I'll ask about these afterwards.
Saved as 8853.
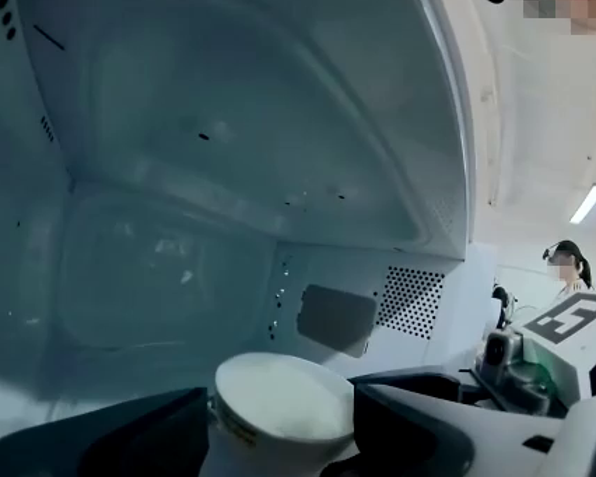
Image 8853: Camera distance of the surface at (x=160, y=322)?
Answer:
21.1 centimeters
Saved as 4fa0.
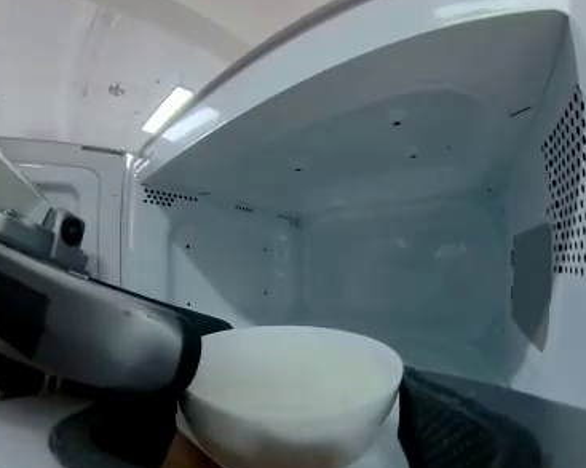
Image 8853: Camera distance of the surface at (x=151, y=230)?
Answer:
20.9 centimeters
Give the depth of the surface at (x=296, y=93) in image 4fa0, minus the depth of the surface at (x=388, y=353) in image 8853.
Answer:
-8.6 centimeters
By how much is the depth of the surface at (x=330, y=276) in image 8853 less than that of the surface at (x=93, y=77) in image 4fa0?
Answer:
222.1 centimeters
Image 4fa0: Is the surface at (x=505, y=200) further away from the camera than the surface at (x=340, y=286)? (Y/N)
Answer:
N
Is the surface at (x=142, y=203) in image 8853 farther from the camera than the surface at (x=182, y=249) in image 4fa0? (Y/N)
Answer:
N
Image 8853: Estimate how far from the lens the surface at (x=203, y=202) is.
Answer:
22.9 centimeters
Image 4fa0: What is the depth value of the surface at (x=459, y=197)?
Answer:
25.7 centimeters
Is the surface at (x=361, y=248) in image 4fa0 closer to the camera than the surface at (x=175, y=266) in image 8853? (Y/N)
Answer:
N
